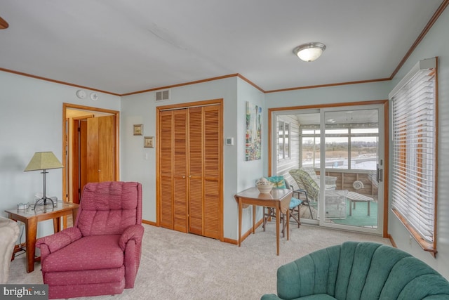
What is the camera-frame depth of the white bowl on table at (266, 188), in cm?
331.1
